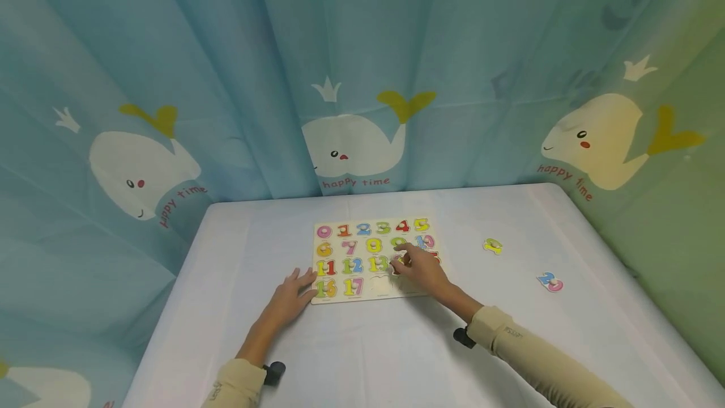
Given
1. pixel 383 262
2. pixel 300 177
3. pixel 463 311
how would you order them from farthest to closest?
pixel 300 177
pixel 383 262
pixel 463 311

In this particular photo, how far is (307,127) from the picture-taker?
531 mm

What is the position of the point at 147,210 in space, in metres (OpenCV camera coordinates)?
(-0.475, 0.017, 0.589)

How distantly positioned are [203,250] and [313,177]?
0.32m

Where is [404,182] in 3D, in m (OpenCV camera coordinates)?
(0.114, -0.061, 0.739)

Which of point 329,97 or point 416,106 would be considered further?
point 416,106

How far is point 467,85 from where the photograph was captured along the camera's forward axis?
506 mm

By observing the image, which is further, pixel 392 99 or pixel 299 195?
pixel 299 195

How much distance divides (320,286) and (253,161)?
357mm

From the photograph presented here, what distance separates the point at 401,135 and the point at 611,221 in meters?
0.52

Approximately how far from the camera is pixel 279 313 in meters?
0.46

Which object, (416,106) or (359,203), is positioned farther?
(359,203)

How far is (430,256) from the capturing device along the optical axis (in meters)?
0.51

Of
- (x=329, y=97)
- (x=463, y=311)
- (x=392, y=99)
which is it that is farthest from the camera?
(x=392, y=99)

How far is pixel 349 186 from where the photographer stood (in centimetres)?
73.1

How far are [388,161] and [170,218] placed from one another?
1.879 feet

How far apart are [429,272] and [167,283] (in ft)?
1.76

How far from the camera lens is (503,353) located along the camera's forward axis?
1.220ft

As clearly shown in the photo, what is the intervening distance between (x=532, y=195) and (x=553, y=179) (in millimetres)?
85

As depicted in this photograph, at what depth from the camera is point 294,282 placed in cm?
51.8

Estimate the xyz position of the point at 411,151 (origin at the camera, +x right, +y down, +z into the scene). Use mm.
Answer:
(117, -136, 643)

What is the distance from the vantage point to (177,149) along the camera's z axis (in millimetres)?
601

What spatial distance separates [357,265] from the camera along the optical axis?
0.60 metres
